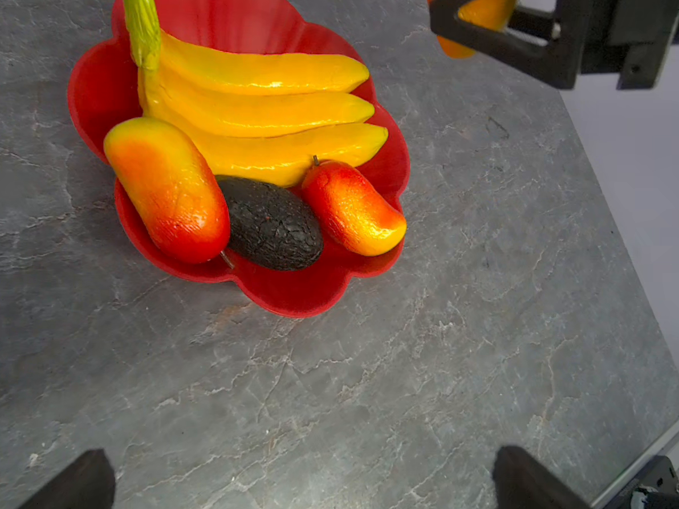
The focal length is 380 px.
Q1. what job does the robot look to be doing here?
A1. It seems to be picking or placing fake fruit around a dish.

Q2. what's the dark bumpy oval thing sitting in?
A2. the red bowl

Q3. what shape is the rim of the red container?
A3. It has a scalloped, flower-like rim.

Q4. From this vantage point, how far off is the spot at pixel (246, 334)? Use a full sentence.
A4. From the lens, the spot at pixel (246, 334) is about 271 millimetres away.

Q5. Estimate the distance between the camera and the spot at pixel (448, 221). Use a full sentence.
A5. The range from the camera to the spot at pixel (448, 221) is 437 millimetres.

